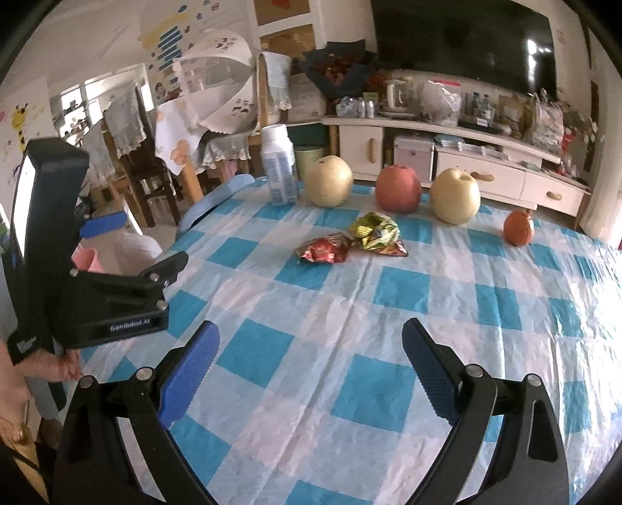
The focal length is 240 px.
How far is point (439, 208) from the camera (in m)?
0.301
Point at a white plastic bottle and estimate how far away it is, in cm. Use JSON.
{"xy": [278, 171], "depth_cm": 35.8}
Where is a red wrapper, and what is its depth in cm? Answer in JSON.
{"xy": [323, 249], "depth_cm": 25.9}
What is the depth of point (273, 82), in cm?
104.6
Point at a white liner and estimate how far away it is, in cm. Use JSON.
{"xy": [132, 247], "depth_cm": 36.1}
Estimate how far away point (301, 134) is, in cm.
135.8
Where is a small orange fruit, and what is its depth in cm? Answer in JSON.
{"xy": [518, 228], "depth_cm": 23.8}
